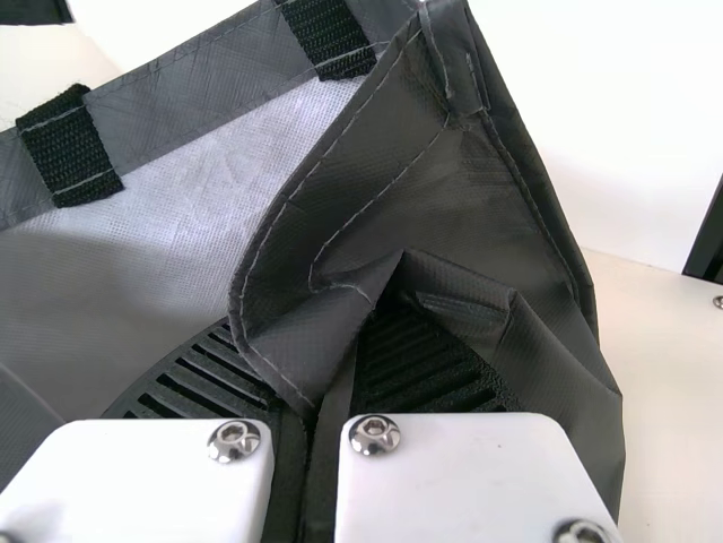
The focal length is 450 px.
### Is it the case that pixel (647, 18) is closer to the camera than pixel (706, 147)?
Yes.

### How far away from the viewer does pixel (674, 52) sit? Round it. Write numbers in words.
Eleven inches.

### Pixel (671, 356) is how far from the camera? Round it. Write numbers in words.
Fifteen inches.

